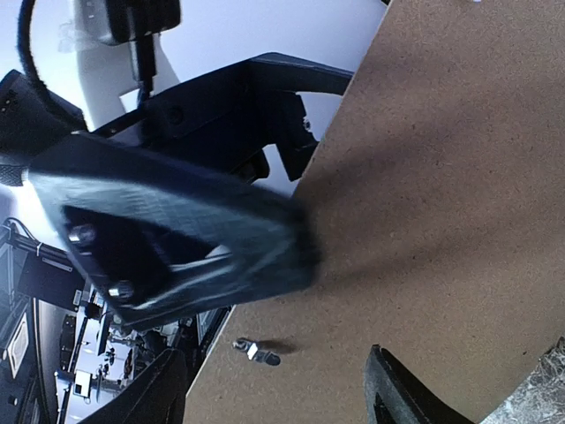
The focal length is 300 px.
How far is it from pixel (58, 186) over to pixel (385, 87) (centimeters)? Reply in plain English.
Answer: Pixel (58, 186) and pixel (385, 87) are 10.3cm apart.
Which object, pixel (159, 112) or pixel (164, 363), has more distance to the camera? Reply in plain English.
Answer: Of the two, pixel (159, 112) and pixel (164, 363), the farther is pixel (159, 112).
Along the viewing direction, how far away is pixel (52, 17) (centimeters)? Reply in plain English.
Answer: The depth of pixel (52, 17) is 46.1cm.
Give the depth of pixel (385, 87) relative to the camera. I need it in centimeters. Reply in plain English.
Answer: The distance between the lens and pixel (385, 87) is 9.2cm.
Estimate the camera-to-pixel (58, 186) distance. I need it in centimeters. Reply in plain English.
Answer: Pixel (58, 186) appears at a camera distance of 6.3cm.
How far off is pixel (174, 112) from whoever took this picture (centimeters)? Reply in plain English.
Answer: Measured from the camera, pixel (174, 112) is 11.2cm away.
